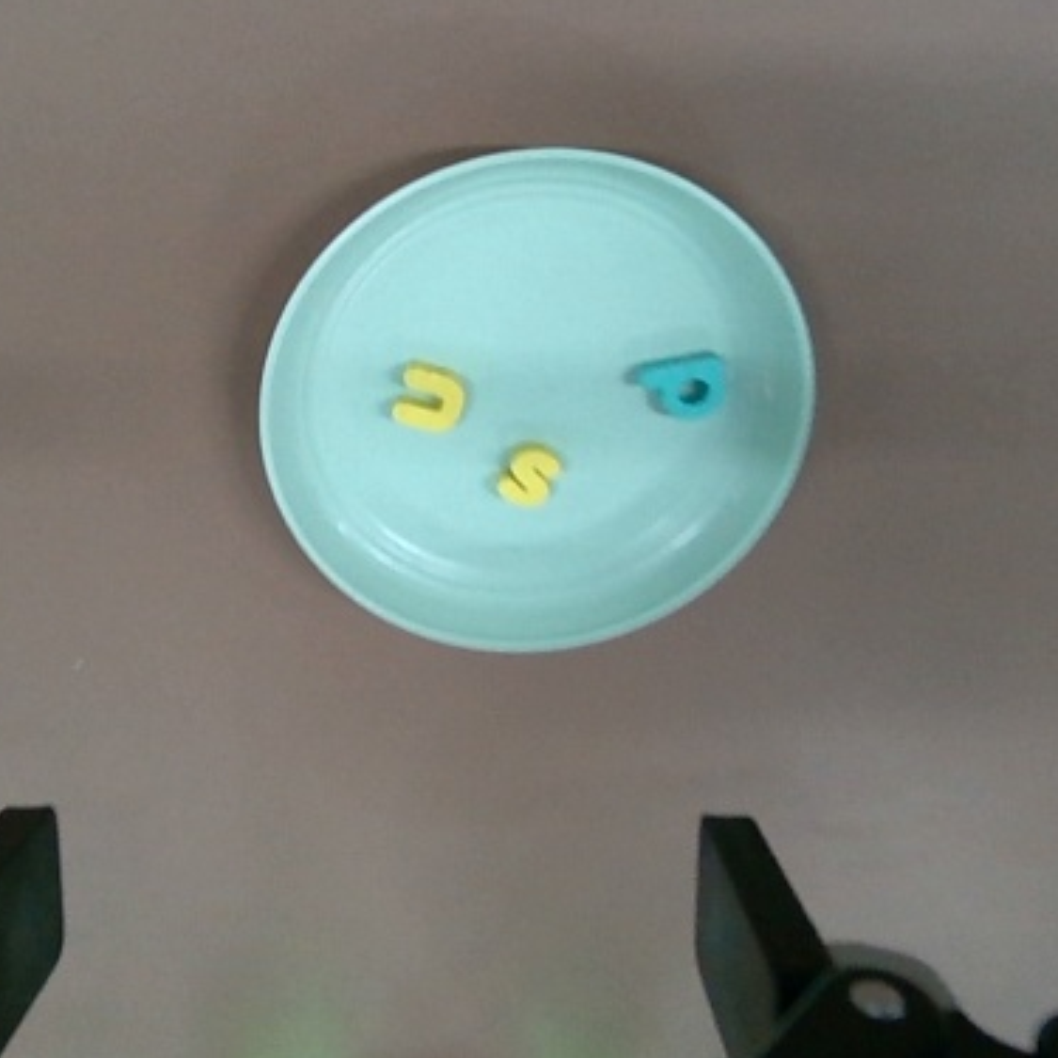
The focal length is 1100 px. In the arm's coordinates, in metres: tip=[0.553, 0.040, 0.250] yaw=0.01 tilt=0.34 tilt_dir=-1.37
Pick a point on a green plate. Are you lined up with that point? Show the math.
Green plate: at (512, 579)
Where the gripper would land: (373, 307)
Error right in the picture: about 0.050 m
Error up in the picture: about -0.114 m
Picture right, in the arm's axes = (cos(yaw), sin(yaw)) = (cos(0.01), sin(0.01)) = (1.000, 0.010)
Picture up, in the arm's axes = (-sin(yaw), cos(yaw)) = (-0.010, 1.000)
Move = error right * picture right + error up * picture up = 0.050 * (1.000, 0.010) + (-0.114) * (-0.010, 1.000) = (0.051, -0.114) m
Goal = tip + move = (0.553, 0.040) + (0.051, -0.114) = (0.604, -0.074) m
Distance to move = sqrt(0.051^2 + (-0.114)^2) = 0.125 m
Lined up (within 0.02 m)? 0.125 >= 0.02, so no
